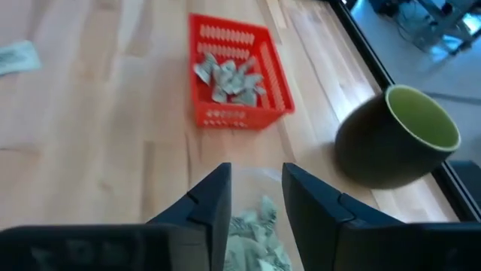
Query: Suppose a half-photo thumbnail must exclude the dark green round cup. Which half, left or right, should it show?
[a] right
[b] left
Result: b
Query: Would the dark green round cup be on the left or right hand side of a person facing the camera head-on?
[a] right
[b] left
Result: b
